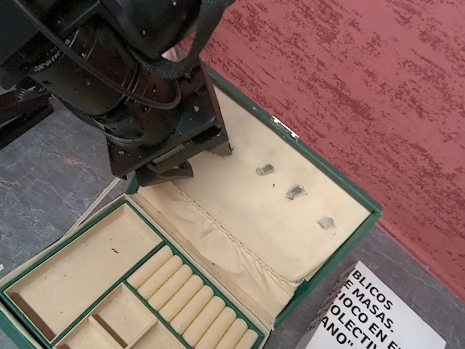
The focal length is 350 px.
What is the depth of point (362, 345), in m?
0.441
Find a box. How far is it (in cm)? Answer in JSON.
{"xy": [151, 301], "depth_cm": 36.3}
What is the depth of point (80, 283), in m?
0.357
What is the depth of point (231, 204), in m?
0.393
